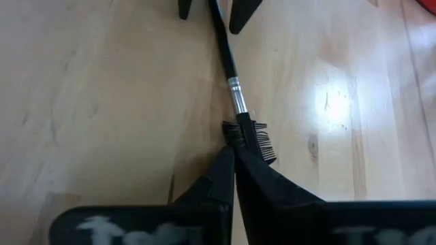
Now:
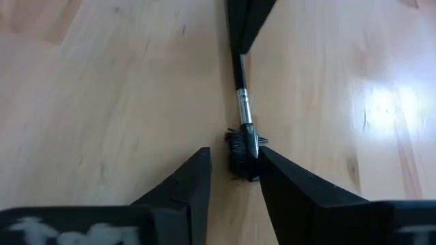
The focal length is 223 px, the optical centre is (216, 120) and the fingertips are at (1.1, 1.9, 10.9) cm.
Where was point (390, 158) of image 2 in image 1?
[343, 142]
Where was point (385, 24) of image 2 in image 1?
[350, 16]
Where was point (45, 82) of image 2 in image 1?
out of view
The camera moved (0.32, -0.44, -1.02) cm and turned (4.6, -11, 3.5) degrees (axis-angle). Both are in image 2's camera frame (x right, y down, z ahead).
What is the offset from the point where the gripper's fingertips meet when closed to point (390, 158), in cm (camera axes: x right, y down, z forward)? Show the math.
In image 1: (343, 142)
Lens distortion: small
Corrected for the turn = (343, 142) rotated by (-4.6, 11, -3.5) degrees = (411, 154)
Parallax in x = 411 - 390 = 21 px
Pixels from centre = 411 - 216 = 195 px
Depth = (focal length · move right - pixels from centre · move ahead) / parallax = (223 · 0.32 - 195 · (-1.02)) / 21 = (71.36 - (-198.9)) / 21 = 270.26 / 21 = 12.9 cm
Right of the camera ≈ 10.2 cm
Down from the camera ≈ 2.3 cm
Offset = (right, down, depth) - fingertips = (10.2, 2.3, 12.9) - (1.1, 1.9, 10.9) = (9.1, 0.4, 2.0) cm
Between the fingers? no
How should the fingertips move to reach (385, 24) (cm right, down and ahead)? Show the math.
In image 1: (350, 16)
Lens distortion: small
Corrected for the turn = (350, 16) rotated by (-4.6, 11, -3.5) degrees = (402, 14)
Parallax in x = 402 - 385 = 17 px
Pixels from centre = 402 - 216 = 186 px
Depth = (focal length · move right - pixels from centre · move ahead) / parallax = (223 · 0.32 - 186 · (-1.02)) / 17 = (71.36 - (-189.72)) / 17 = 261.08 / 17 = 15.4 cm
Right of the camera ≈ 11.9 cm
Down from the camera ≈ -6.7 cm
Offset = (right, down, depth) - fingertips = (11.9, -6.7, 15.4) - (1.1, 1.9, 10.9) = (10.8, -8.6, 4.5) cm
Between the fingers? no
